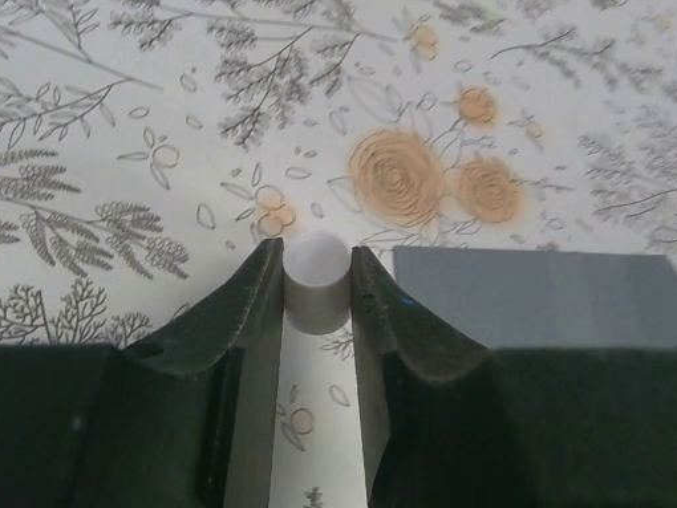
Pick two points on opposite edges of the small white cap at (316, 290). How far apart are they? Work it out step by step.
Real size: about 2.9 cm
Endpoints: (316, 231), (316, 334)
Size in pixels = 334 - 231 = 103 px
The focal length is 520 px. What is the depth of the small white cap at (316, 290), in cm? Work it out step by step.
Depth = focal length * real size / size in pixels = 520 * 2.9 / 103 = 14.6 cm
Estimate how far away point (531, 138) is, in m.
0.229
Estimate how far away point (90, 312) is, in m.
0.149
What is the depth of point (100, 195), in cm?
16.1
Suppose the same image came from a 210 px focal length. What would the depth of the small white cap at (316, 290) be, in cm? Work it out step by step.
Depth = focal length * real size / size in pixels = 210 * 2.9 / 103 = 5.9 cm
